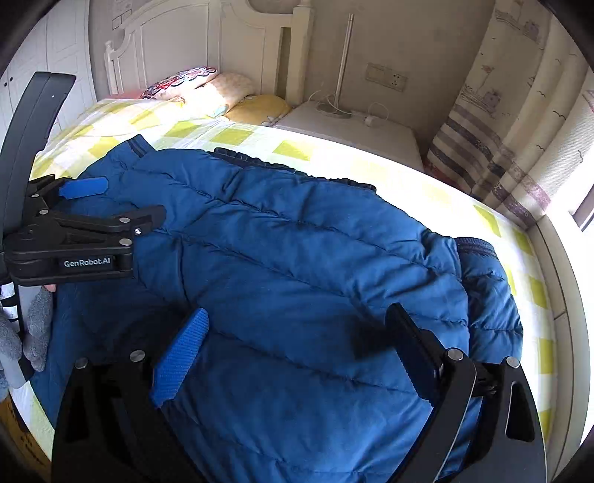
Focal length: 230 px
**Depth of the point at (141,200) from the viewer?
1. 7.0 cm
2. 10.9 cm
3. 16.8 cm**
3

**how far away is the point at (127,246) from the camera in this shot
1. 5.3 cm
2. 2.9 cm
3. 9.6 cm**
3

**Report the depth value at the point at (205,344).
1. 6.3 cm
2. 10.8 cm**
2

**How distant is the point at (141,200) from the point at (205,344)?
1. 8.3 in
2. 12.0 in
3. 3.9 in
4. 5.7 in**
4

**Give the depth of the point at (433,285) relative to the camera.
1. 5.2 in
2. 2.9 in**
1

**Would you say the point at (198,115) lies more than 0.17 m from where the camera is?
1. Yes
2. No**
1

